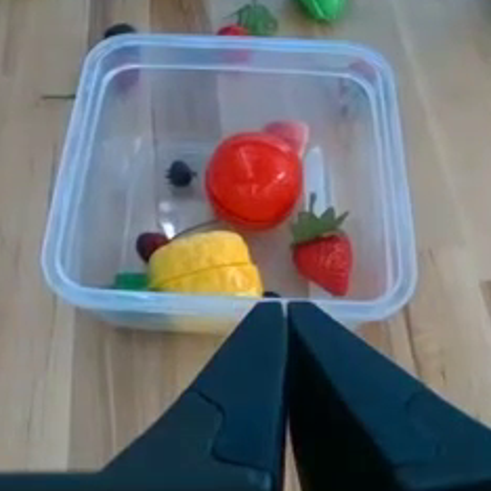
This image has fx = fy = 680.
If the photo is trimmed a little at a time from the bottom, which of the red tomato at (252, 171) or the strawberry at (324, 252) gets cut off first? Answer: the strawberry
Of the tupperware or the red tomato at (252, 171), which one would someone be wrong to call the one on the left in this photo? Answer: the red tomato
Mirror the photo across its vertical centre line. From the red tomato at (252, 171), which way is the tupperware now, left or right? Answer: right
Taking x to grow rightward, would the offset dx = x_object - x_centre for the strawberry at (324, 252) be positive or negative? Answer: positive
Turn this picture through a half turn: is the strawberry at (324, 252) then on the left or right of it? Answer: left
